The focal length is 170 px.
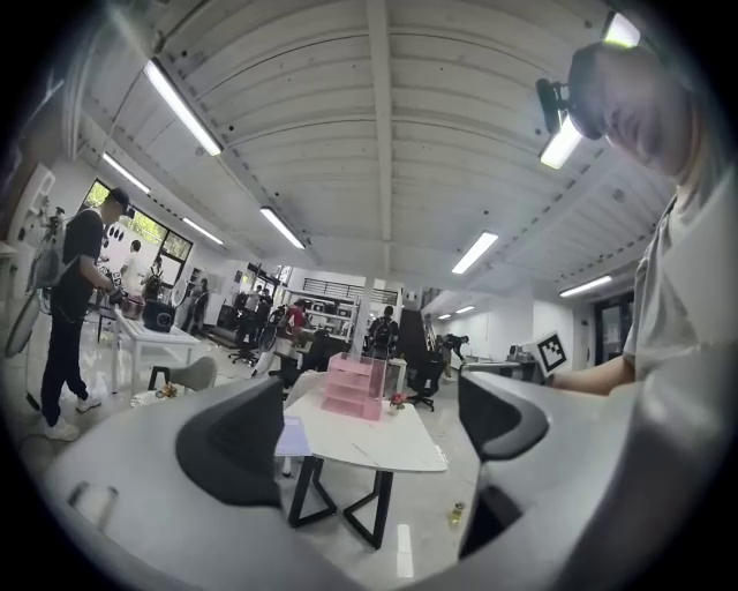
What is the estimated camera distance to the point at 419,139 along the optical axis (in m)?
1.226

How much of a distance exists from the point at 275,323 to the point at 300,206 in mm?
1987

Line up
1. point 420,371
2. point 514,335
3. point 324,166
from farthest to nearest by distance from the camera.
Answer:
point 514,335, point 420,371, point 324,166

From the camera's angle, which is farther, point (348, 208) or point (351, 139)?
point (348, 208)

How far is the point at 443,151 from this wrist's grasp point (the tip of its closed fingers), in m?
1.920

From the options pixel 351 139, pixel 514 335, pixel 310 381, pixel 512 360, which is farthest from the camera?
pixel 514 335

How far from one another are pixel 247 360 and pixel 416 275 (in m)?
4.373

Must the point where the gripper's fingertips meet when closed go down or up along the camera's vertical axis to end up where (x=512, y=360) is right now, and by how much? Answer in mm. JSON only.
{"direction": "down", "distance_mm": 74}

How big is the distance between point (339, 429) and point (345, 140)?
7.281 feet

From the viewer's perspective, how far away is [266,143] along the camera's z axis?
1.403 metres

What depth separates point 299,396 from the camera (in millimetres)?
977

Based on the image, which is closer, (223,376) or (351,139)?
(351,139)

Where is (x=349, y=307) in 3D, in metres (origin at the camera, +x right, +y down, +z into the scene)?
(-0.471, 0.339, 3.831)

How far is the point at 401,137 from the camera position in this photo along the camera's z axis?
49.27 inches

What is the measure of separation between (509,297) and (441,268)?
2043 mm

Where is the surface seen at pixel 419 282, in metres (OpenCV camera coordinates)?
(1.185, -0.252, 4.191)

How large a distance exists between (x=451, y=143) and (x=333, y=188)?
1494mm

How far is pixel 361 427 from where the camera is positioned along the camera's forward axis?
27.21 inches

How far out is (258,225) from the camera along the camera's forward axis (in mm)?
3199

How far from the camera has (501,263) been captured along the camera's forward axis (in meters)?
2.542

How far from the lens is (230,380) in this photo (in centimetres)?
204.0

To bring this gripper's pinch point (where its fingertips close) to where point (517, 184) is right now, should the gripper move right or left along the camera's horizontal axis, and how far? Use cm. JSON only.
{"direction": "right", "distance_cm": 152.0}

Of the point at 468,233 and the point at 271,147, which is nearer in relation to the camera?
the point at 271,147

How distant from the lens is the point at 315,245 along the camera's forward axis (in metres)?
3.822

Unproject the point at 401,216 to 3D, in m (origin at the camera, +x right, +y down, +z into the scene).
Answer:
(0.442, -1.094, 2.360)

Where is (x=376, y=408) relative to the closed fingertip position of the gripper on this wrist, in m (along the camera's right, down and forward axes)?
(0.020, 0.541, 0.685)

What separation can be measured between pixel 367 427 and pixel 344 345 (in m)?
2.287
